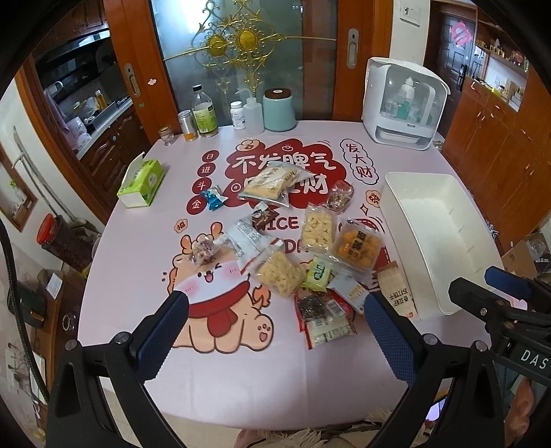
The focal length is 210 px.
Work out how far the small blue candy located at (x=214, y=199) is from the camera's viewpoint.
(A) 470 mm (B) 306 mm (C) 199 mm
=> (A) 470 mm
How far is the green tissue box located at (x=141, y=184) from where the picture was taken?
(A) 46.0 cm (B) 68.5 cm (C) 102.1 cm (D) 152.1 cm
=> (A) 46.0 cm
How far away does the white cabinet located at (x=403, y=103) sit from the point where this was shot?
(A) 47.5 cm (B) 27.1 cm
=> (A) 47.5 cm
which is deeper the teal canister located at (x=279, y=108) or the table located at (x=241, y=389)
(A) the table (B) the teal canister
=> (B) the teal canister
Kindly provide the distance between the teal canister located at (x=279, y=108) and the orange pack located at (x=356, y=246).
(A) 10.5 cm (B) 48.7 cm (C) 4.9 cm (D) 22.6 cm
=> (B) 48.7 cm
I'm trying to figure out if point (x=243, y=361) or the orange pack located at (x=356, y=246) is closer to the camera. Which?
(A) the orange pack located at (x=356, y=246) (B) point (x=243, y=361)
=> (B) point (x=243, y=361)
